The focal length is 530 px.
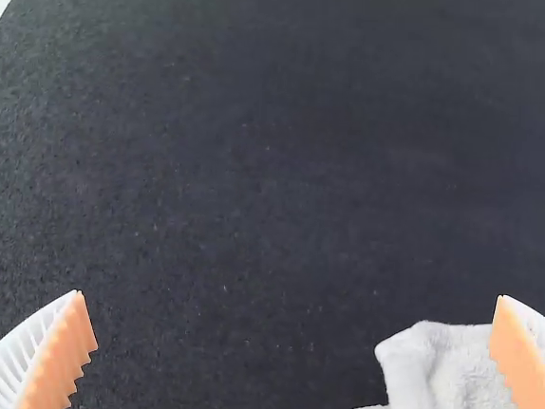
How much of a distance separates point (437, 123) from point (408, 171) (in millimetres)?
49

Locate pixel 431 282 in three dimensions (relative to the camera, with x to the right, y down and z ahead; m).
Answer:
(0.079, 0.039, 0.250)

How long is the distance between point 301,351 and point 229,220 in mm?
76

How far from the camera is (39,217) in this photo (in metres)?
0.253

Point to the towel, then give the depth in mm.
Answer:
[441,375], 219 mm

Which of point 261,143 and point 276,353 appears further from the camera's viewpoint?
point 261,143

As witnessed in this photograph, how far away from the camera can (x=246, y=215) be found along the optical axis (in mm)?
264

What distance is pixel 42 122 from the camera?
29.0 cm

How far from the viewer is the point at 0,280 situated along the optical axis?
0.230 metres

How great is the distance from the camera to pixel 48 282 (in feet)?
0.765

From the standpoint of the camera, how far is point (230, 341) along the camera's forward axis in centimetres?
22.6

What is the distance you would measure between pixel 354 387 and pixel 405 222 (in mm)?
95

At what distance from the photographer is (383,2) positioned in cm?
39.2

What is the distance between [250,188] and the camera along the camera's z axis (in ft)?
0.898

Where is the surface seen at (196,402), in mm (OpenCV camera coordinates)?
(-33, 84, 209)

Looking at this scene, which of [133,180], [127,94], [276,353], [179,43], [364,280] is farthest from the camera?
[179,43]

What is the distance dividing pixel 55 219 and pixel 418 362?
0.636 feet

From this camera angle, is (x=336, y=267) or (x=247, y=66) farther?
(x=247, y=66)
